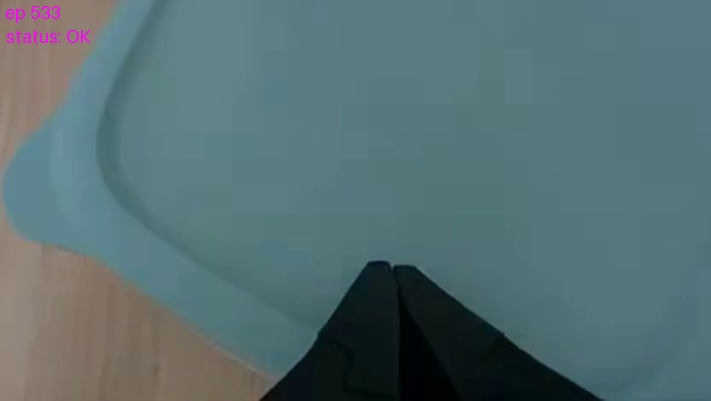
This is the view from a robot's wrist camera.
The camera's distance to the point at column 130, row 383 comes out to 167 mm.
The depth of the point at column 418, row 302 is 88 mm.
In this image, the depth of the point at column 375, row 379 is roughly 64 mm.
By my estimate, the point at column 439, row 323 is 80 mm from the camera.
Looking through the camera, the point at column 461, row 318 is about 82 mm away.
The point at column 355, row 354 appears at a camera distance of 70 mm.
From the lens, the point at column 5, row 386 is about 168 mm away.
